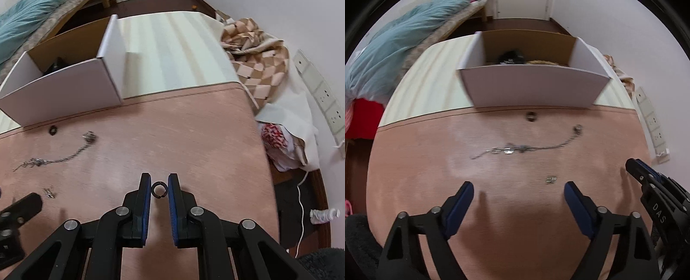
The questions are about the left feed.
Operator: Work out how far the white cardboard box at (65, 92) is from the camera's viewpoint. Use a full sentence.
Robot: In this image, the depth of the white cardboard box at (65, 92) is roughly 149mm.
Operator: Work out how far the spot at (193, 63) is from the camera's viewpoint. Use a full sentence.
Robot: In this image, the depth of the spot at (193, 63) is roughly 216mm.
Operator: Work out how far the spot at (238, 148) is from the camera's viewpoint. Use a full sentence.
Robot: In this image, the depth of the spot at (238, 148) is roughly 155mm.
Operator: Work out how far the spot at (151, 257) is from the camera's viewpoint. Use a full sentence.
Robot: In this image, the depth of the spot at (151, 257) is roughly 115mm.
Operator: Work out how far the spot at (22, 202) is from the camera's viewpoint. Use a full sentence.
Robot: In this image, the depth of the spot at (22, 202) is roughly 87mm.
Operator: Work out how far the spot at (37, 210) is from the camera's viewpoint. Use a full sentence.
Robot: In this image, the depth of the spot at (37, 210) is roughly 102mm.
